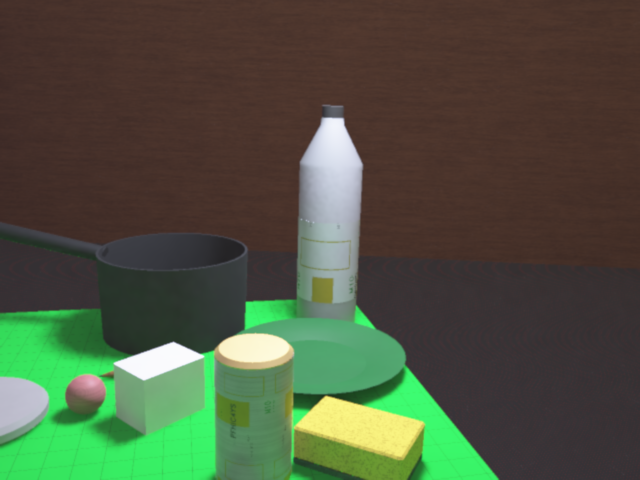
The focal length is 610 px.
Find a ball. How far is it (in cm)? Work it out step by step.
Location: (85, 394)
Edges: (65, 394), (105, 394)
Size in pixels = 105 - 65 = 40 px
Physical size ≈ 3.8 cm
Distance = focal length · physical size / size in pixels = 610 · 3.8 / 40 = 58.0 cm
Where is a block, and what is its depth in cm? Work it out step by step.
Location: (159, 387)
Edges: (116, 404), (204, 373)
Size in pixels = √((204 - 116)² + (404 - 373)²) = 93 px
Physical size ≈ 9.1 cm
Distance = focal length · physical size / size in pixels = 610 · 9.1 / 93 = 59.7 cm
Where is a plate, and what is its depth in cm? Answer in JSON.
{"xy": [335, 354], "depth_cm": 78.1}
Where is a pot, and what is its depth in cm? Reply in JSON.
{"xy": [160, 295], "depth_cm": 74.3}
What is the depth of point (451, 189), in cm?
387.9
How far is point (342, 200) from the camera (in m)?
0.83
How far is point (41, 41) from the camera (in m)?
3.84
